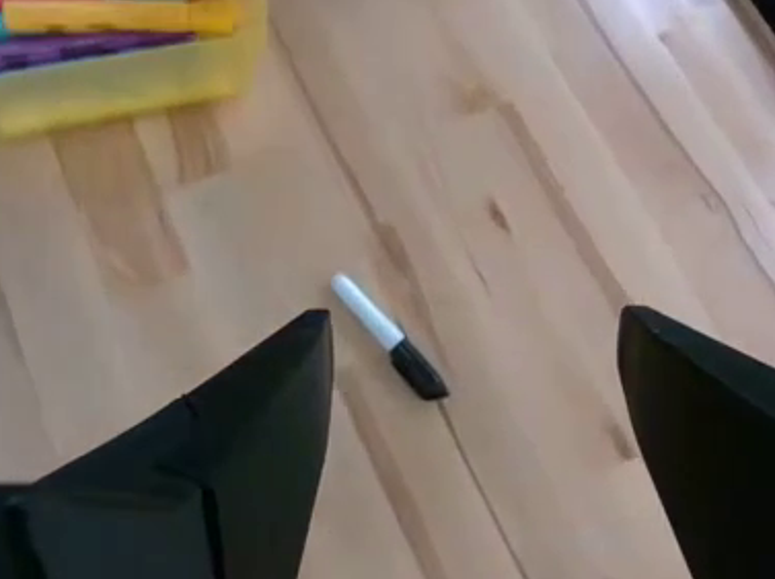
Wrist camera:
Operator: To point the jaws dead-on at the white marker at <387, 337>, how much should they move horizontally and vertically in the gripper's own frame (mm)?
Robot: 31 millimetres left, 119 millimetres down.
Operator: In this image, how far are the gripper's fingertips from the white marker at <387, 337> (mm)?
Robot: 244 millimetres.
